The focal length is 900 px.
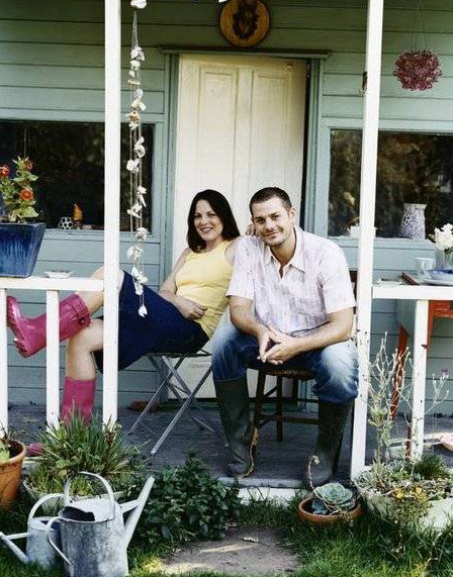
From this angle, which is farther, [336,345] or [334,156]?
[334,156]

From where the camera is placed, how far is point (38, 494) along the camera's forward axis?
12.1 ft

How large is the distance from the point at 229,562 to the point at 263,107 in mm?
2801

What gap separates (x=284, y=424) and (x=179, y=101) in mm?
1964

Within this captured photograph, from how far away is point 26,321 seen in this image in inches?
164

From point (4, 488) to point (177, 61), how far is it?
2.69m

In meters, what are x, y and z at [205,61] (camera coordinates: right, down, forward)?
(-0.12, -1.33, 5.27)

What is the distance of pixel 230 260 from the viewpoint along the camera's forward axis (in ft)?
14.9

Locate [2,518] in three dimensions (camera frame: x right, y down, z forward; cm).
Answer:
(-92, 95, 370)

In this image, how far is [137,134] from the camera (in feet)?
17.3

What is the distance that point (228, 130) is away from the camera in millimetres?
5340

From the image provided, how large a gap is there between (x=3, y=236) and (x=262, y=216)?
1.15m

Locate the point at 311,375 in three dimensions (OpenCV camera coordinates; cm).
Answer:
(38, 39, 406)

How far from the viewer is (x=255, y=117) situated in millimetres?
5330

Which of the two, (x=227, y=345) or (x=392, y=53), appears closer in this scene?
(x=227, y=345)

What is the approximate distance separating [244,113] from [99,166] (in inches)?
35.7

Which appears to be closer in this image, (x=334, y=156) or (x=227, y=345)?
(x=227, y=345)

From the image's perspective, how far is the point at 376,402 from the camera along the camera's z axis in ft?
12.0

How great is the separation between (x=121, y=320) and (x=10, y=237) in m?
0.68

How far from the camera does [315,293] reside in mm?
4067

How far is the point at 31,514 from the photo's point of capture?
11.1 ft
